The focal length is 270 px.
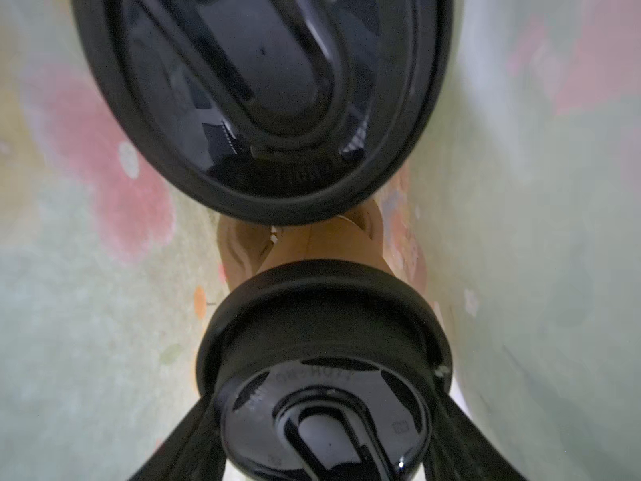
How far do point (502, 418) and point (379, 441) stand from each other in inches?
9.77

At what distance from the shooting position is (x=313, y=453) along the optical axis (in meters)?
0.079

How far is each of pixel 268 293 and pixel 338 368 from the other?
0.027 m

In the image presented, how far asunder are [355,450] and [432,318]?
0.043 m

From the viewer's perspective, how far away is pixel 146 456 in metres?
0.217

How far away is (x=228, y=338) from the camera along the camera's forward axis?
8.3cm

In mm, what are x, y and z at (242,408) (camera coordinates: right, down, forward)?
(-21, 43, 75)

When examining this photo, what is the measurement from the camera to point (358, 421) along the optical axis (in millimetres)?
75

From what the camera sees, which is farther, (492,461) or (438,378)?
(438,378)

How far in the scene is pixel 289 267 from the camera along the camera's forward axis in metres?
0.083

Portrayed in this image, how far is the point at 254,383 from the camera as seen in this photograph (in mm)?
72

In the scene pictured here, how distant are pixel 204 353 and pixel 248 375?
2.2cm

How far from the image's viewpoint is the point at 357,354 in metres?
0.068

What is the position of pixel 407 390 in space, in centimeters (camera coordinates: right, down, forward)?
(2.3, 3.7, 7.3)

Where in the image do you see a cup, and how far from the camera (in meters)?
(328,416), 0.074 meters

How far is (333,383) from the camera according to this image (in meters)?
0.072
